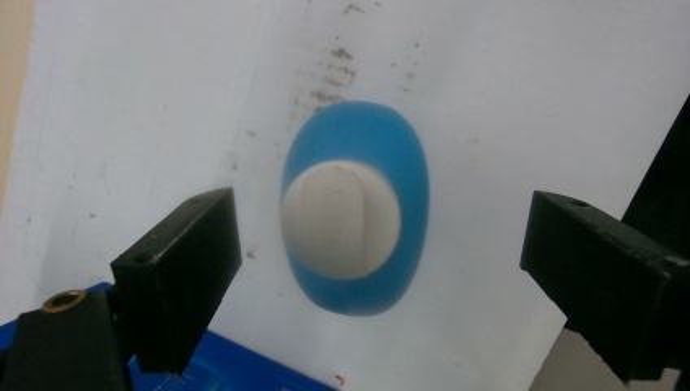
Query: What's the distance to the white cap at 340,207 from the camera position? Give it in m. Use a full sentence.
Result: Along the camera's viewing axis, the white cap at 340,207 is 0.084 metres out.
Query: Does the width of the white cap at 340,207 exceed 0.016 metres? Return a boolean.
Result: True
